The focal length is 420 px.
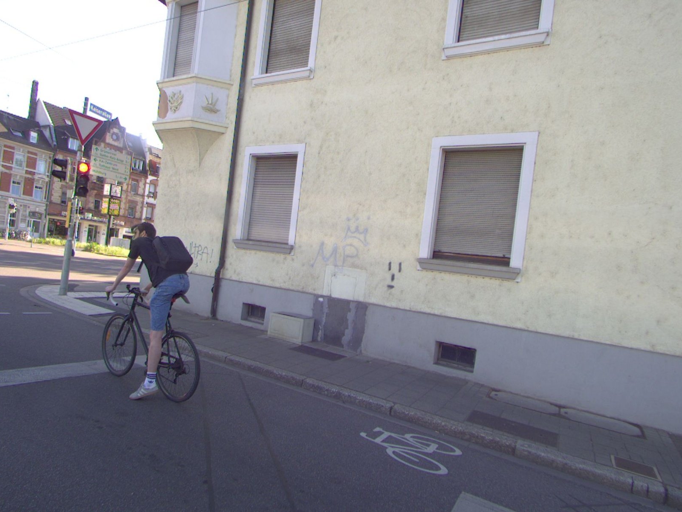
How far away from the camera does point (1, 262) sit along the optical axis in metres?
15.7

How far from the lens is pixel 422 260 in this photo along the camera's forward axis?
22.2ft

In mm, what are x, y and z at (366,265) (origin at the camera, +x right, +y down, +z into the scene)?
(444, 160, 7378)

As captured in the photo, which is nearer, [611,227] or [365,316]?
[611,227]

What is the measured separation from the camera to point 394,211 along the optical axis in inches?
283

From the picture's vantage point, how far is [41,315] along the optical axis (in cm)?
747

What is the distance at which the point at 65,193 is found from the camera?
179 feet

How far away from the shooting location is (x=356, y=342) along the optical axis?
721 cm

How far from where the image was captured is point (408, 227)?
709 centimetres

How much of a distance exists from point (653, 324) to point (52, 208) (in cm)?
6374

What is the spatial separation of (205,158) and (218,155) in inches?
16.8

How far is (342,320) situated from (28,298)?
7.12 m

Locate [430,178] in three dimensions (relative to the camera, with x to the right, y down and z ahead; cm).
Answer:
(145, -120, 693)

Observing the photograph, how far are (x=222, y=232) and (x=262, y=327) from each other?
2271mm

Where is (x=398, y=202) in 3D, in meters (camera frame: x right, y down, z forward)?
(0.96, -0.87, 7.17)

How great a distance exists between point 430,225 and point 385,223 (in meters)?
0.79

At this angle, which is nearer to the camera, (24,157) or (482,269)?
(482,269)

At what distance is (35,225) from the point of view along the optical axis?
51.9 meters

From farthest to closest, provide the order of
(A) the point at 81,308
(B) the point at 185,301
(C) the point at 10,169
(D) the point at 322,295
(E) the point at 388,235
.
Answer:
1. (C) the point at 10,169
2. (A) the point at 81,308
3. (D) the point at 322,295
4. (E) the point at 388,235
5. (B) the point at 185,301

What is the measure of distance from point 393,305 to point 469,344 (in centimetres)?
135

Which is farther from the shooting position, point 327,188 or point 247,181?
point 247,181

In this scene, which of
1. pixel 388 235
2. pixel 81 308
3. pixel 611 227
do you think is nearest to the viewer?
pixel 611 227

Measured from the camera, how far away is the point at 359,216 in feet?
24.6
